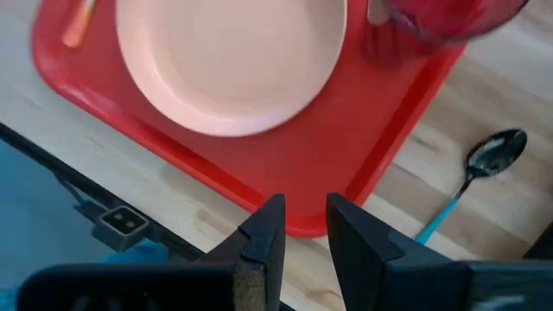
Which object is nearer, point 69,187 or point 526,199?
point 526,199

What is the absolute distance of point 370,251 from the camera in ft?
0.216

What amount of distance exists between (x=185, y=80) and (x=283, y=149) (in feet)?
0.481

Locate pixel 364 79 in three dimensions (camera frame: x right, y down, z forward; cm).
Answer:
(9.5, -8.7, 32.2)

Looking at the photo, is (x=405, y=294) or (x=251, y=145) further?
(x=251, y=145)

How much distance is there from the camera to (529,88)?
0.990ft

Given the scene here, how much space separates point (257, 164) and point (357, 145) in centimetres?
12.4

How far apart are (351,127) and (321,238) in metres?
0.143

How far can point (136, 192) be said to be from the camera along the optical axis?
37.8cm

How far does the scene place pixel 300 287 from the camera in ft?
1.202

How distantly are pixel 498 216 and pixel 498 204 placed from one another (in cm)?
1.5

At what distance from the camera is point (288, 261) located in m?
0.364

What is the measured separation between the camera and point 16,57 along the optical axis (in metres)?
0.375

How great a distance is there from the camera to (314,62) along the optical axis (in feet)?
1.002

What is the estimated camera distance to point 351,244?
3.06 inches

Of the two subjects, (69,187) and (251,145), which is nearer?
(251,145)

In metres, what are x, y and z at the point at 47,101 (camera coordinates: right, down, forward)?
(-0.318, -0.073, 0.377)

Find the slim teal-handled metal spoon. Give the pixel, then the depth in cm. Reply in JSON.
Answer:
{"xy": [494, 155], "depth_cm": 31.0}
